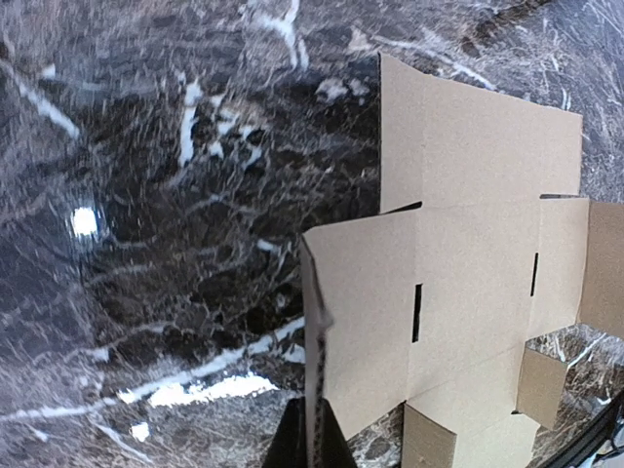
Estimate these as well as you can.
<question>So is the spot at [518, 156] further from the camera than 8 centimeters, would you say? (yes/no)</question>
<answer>yes</answer>
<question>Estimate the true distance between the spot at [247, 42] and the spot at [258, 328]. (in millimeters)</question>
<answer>137</answer>
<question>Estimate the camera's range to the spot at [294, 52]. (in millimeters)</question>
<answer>149</answer>
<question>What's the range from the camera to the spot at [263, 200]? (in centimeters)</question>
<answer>14.8</answer>
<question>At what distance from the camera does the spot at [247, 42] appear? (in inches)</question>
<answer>5.6</answer>
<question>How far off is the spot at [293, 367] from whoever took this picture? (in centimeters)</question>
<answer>15.3</answer>
